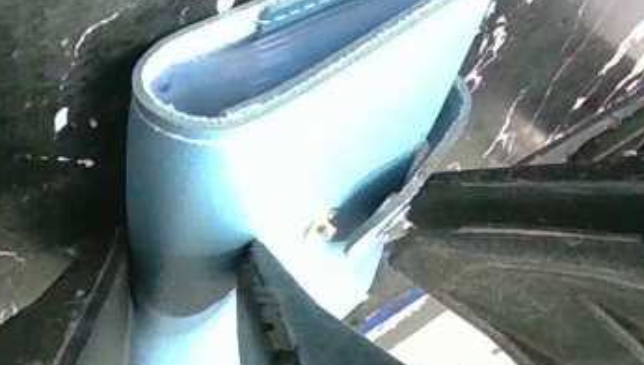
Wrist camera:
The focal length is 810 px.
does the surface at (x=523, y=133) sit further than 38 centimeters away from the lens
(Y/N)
N

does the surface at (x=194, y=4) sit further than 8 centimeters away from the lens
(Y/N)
Y

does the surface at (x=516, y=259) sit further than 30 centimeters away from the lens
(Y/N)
N

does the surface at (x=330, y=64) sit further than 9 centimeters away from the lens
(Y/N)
Y

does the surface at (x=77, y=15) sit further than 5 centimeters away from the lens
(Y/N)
Y

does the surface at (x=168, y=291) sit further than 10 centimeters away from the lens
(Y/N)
Y

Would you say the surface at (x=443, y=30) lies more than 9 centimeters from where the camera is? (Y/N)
Y

